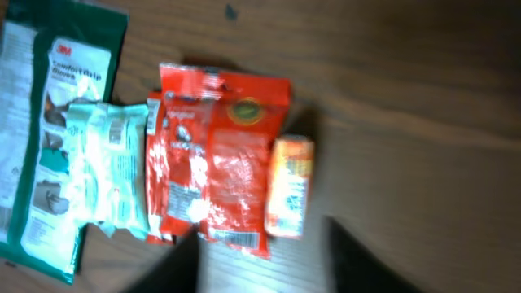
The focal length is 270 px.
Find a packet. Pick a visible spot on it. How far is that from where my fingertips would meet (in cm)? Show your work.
Where the fingertips would meet: at (257, 242), depth ~ 9.5 cm
Packet: at (106, 126), depth ~ 24.6 cm
Ahead = object depth - fingertip depth = 24.6 - 9.5 = 15.1 cm
Right of the fingertips ~ -14.2 cm
Down from the fingertips ~ -5.2 cm
Distance = sqrt(ahead**2 + right**2 + down**2) = sqrt(15.1**2 + (-14.2)**2 + (-5.2)**2) = 21.4 cm
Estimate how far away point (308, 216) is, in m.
0.246
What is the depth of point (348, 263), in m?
0.065
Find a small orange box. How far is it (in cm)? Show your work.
Pixel: (291, 157)
Edges: (283, 236), (294, 135)
Apparent size = sqrt((294 - 283)**2 + (236 - 135)**2) = 102 px
Actual size ~ 7.6 cm
Distance = focal length * actual size / apparent size = 270 * 7.6 / 102 = 20.1 cm
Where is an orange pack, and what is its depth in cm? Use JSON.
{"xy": [226, 106], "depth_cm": 22.5}
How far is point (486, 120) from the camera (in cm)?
21.0
